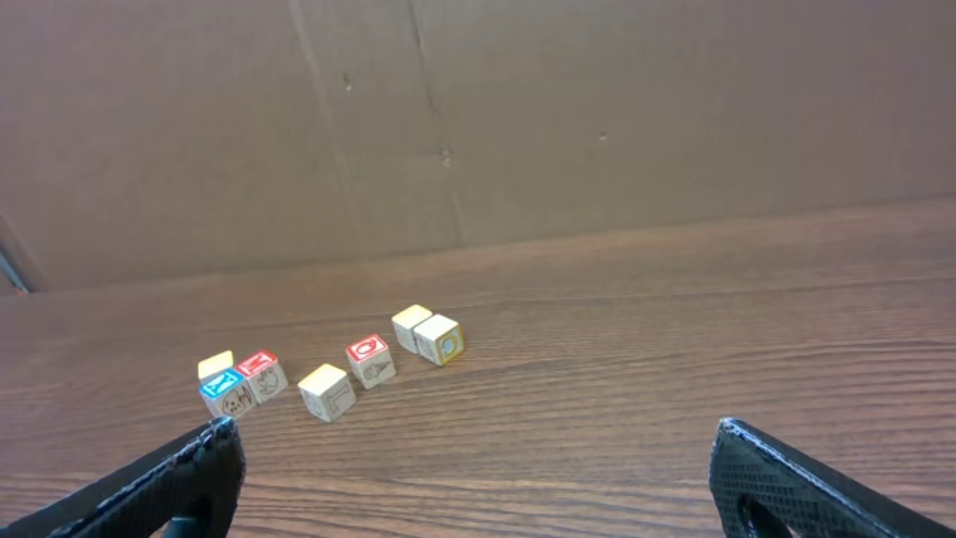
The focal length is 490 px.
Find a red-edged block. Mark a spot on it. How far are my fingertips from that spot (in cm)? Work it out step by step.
Where the fingertips would meet: at (472, 445), depth ≈ 9.5 cm
Red-edged block: at (369, 357), depth ≈ 41.4 cm
Forward = object depth - fingertip depth = 41.4 - 9.5 = 31.9 cm
Right of the fingertips ≈ -8.9 cm
Down from the fingertips ≈ 4.3 cm
Straight-line distance = sqrt(forward^2 + right^2 + down^2) = sqrt(31.9^2 + (-8.9)^2 + 4.3^2) = 33.4 cm
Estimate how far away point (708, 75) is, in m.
0.52
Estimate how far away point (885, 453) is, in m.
0.28
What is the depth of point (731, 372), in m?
0.36
